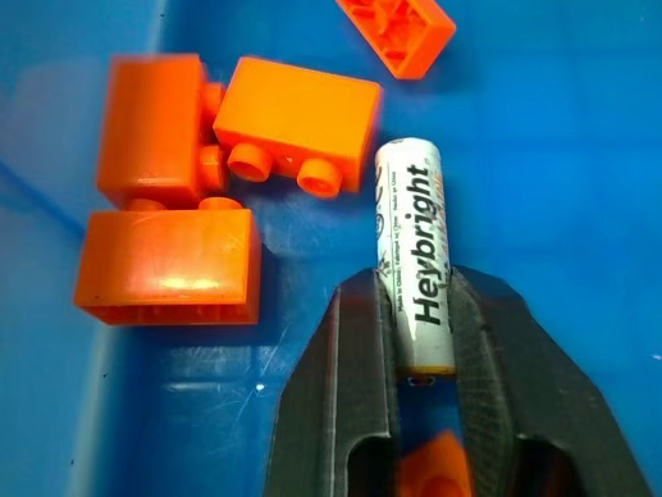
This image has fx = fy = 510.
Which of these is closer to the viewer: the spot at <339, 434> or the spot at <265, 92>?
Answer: The spot at <339, 434> sits closer.
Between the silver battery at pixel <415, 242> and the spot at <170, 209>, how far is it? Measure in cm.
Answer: 4.9cm or so.
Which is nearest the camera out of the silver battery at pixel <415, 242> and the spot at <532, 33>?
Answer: The silver battery at pixel <415, 242> is closest.
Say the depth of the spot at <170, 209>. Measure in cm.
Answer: Around 10.2cm.
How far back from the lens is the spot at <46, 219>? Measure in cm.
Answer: The depth is 11.1cm.
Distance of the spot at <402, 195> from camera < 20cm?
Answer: Yes.
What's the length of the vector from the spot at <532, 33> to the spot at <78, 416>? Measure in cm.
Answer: Just about 13.5cm.
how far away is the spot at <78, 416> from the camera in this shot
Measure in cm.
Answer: I'd say 9.3cm.
